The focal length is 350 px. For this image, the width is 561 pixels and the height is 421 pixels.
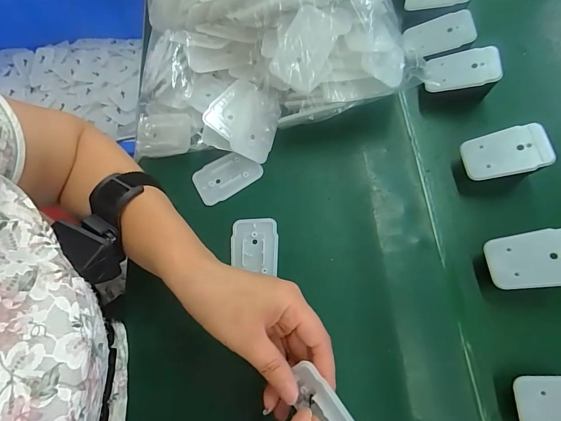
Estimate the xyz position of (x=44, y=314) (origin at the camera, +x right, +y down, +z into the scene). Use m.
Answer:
(-0.129, 0.056, 0.189)

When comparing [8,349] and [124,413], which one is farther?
[124,413]

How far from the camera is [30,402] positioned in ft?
0.571

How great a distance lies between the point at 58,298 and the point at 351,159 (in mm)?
273

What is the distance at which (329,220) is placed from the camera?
33.7 centimetres

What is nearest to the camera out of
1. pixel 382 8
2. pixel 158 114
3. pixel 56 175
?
pixel 56 175

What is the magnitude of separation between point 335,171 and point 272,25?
0.160 meters

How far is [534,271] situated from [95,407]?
331 millimetres

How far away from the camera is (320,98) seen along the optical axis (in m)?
0.337

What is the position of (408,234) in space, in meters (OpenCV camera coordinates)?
(0.119, 0.023, 0.322)

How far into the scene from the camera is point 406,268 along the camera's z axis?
31.6cm

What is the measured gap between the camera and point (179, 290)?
0.240 meters

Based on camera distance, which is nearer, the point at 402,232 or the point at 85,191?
the point at 85,191

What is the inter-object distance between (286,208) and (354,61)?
153mm

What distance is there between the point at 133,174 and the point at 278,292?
0.530 ft

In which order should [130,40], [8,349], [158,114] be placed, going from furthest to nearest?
[130,40] → [158,114] → [8,349]

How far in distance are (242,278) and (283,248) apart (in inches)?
3.84

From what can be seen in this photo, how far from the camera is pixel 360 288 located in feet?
1.029

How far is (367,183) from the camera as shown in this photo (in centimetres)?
34.3

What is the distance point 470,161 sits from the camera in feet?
1.056

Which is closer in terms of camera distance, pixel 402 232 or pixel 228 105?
pixel 402 232

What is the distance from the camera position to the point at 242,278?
24.1cm

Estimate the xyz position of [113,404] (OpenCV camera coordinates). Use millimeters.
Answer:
(-138, 160, 287)
